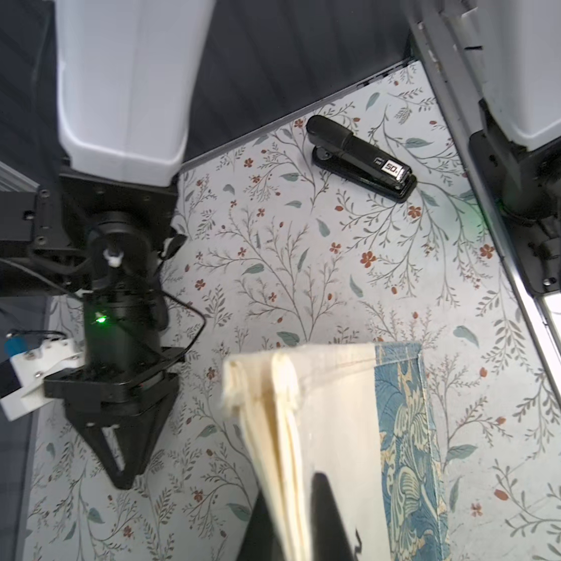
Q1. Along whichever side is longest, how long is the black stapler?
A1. Roughly 15.3 cm

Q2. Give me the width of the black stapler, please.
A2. Roughly 5.6 cm

